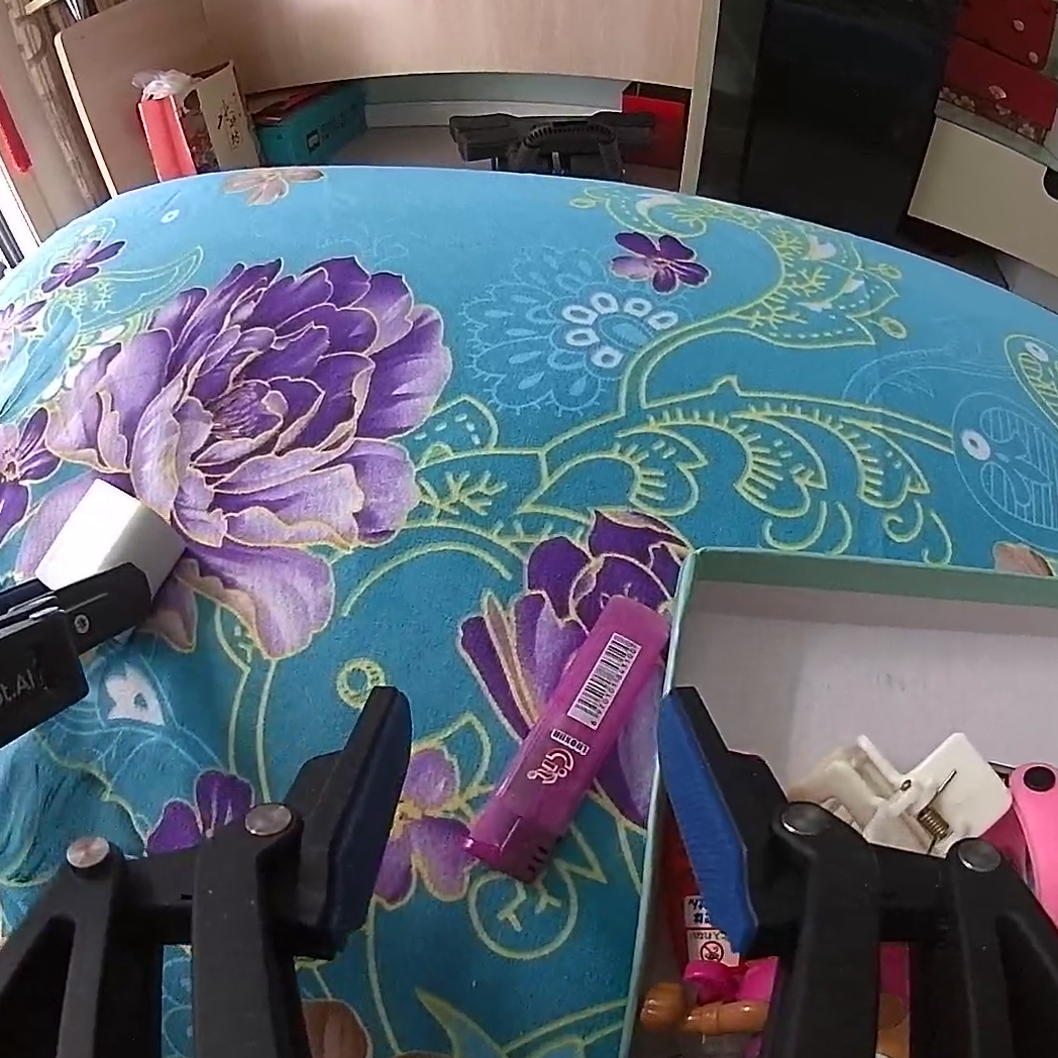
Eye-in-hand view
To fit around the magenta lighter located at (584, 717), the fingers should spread 2 centimetres.
